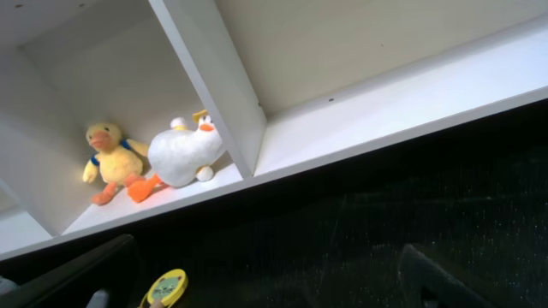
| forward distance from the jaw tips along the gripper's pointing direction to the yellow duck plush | 31.9cm |
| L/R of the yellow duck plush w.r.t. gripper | left |
